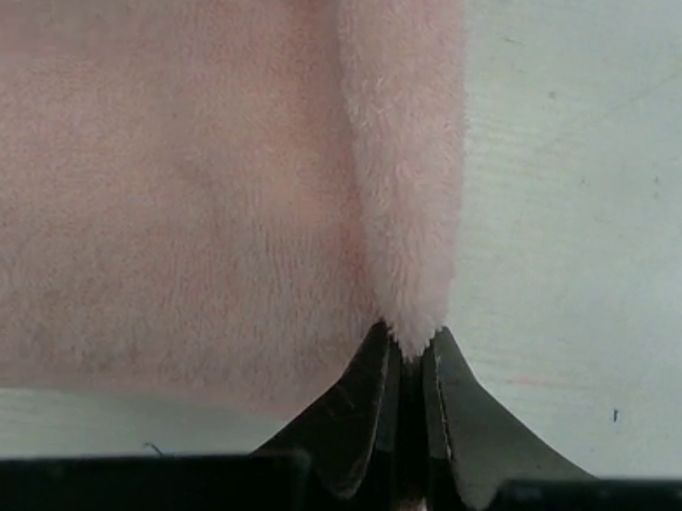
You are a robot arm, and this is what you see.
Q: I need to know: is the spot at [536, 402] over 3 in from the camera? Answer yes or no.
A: yes
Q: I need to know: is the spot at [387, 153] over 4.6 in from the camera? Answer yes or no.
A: yes
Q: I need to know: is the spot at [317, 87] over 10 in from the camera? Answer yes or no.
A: no
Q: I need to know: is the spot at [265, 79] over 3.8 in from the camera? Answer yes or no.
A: yes
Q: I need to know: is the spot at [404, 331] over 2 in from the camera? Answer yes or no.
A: yes
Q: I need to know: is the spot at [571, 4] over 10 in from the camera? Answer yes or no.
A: no
